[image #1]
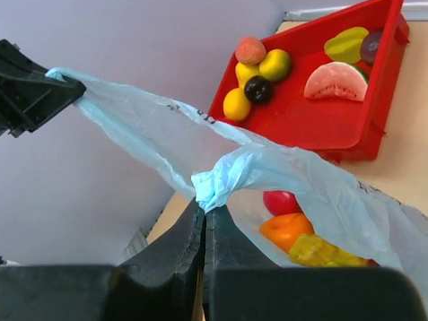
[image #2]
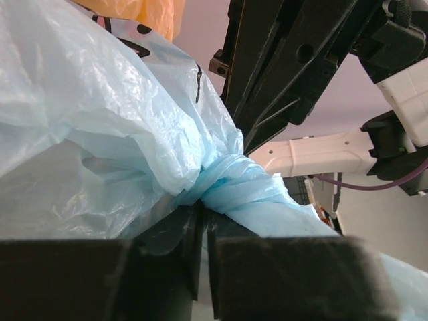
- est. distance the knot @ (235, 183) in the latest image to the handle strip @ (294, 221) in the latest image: 0.026m
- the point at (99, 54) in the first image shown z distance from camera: 0.838m
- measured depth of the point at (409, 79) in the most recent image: 0.250m
